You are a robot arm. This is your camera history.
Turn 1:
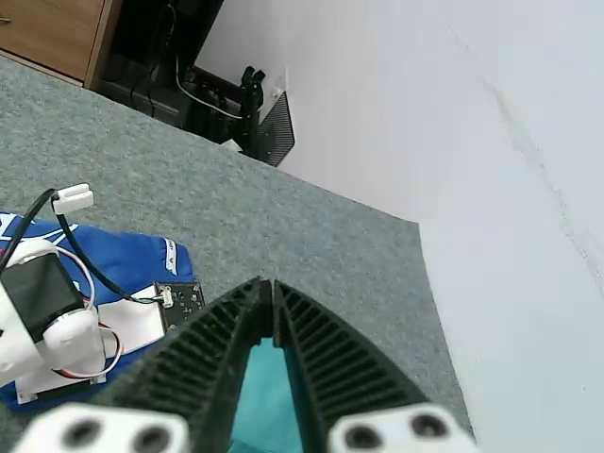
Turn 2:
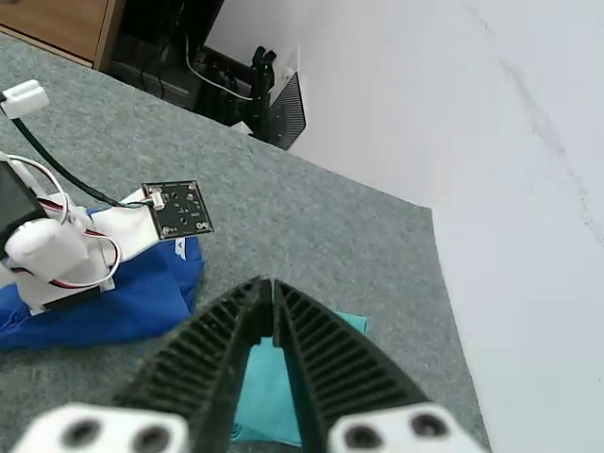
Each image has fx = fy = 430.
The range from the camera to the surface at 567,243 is 53.4 centimeters.
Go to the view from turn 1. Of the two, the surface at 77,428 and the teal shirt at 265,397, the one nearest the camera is the surface at 77,428.
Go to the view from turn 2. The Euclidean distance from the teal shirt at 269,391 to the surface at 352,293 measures 18.8 centimeters.
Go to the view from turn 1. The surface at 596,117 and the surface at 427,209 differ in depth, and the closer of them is the surface at 596,117.
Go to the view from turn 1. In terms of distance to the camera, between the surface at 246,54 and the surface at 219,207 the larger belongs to the surface at 246,54.
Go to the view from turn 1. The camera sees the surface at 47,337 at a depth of 21.0 centimeters.
